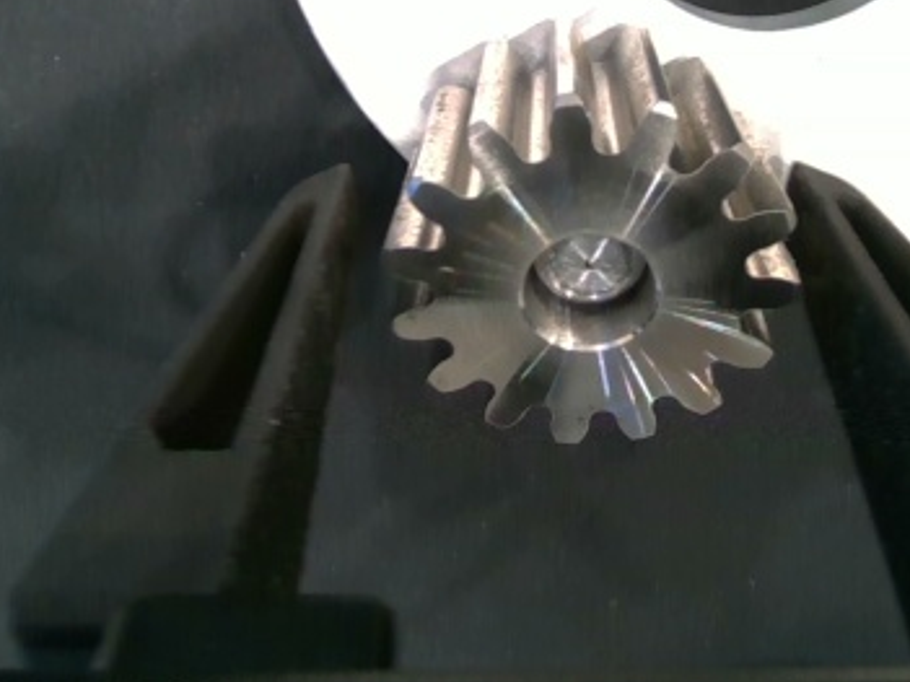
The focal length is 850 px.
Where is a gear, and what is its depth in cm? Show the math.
Location: (592, 216)
Edge pixels: (407, 179), (792, 294)
Span in pixels = sqrt((792 - 407)**2 + (294 - 179)**2) = 402 px
Real span ~ 4.9 cm
Distance from the camera = focal length * real span / span in pixels = 850 * 4.9 / 402 = 10.4 cm
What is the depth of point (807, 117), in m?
0.12
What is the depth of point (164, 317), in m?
0.16
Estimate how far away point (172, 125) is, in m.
0.14
